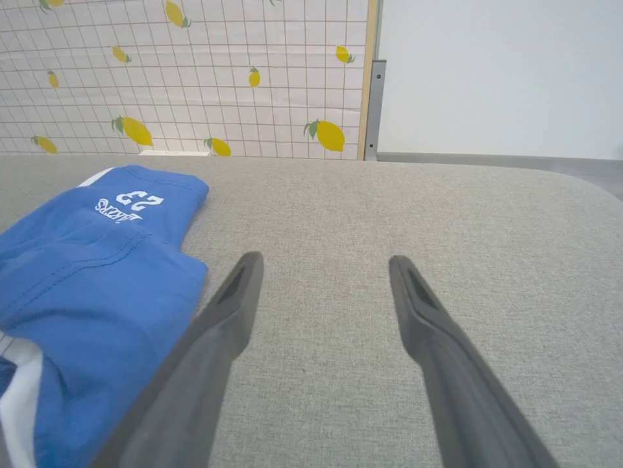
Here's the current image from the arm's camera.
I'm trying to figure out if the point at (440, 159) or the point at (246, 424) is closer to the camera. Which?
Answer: the point at (246, 424)
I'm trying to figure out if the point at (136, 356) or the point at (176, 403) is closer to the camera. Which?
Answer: the point at (176, 403)
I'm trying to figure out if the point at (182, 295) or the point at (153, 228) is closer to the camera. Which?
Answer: the point at (182, 295)
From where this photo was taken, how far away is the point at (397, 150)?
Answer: 111cm
